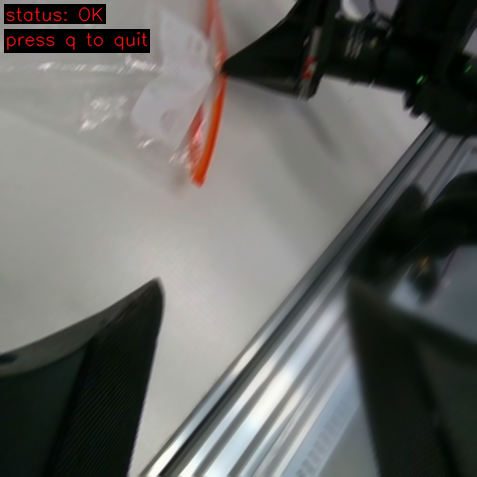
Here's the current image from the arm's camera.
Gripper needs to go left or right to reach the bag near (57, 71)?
left
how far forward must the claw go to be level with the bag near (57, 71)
10.3 inches
